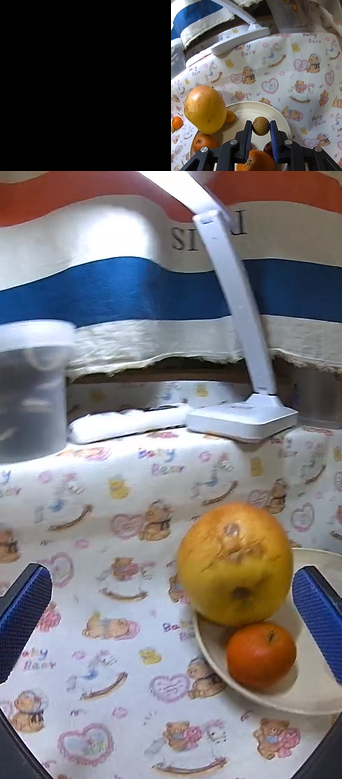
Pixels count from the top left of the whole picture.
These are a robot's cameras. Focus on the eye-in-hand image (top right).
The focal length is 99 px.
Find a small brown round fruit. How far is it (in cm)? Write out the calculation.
Location: (261, 126)
Opposite edges: (261, 116), (261, 136)
Span in pixels = 136 - 116 = 20 px
Physical span: about 2.4 cm
Depth = focal length * physical span / span in pixels = 99 * 2.4 / 20 = 11.9 cm
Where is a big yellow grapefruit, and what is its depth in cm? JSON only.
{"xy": [205, 109], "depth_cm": 13.6}
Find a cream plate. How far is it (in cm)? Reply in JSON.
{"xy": [277, 113], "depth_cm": 17.1}
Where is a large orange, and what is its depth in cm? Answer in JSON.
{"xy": [256, 167], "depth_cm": 9.0}
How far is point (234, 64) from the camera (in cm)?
18.2
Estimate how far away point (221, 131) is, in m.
0.193
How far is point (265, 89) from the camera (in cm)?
20.4
